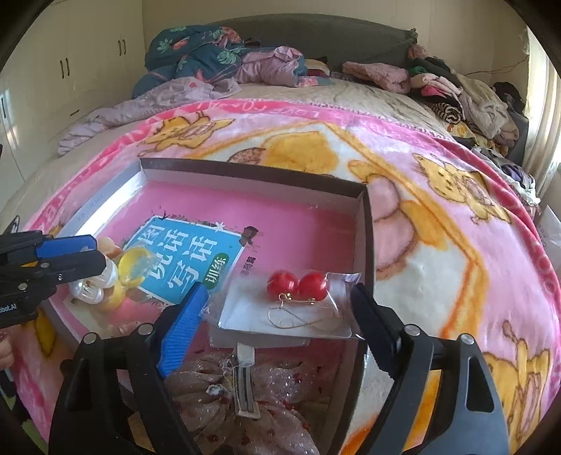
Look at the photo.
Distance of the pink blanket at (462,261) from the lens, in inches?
That's 6.7 inches.
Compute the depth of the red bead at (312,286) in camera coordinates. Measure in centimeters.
About 11.0 centimeters.
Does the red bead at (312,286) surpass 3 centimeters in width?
Nope
